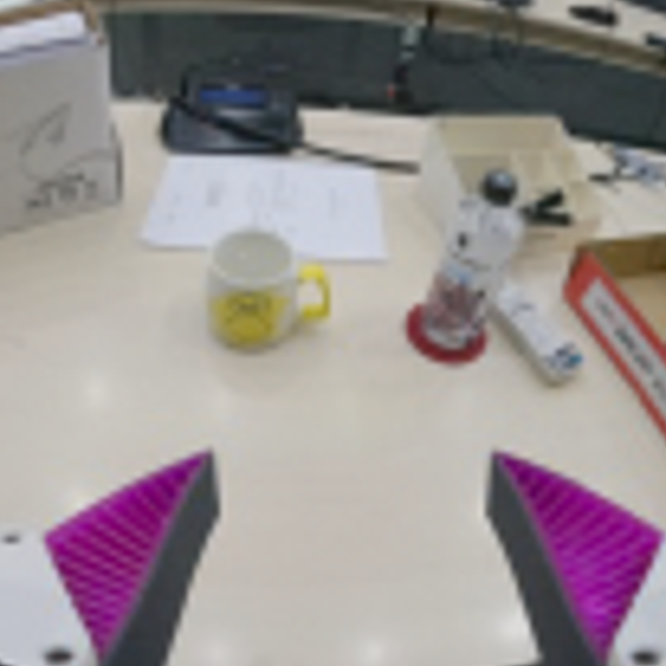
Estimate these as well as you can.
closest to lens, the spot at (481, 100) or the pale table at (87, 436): The pale table at (87, 436).
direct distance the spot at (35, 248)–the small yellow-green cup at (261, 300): 31 centimeters.
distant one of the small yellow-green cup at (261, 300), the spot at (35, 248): The spot at (35, 248).
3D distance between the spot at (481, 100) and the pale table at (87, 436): 225 centimeters.
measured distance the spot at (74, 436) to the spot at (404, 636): 32 centimeters.
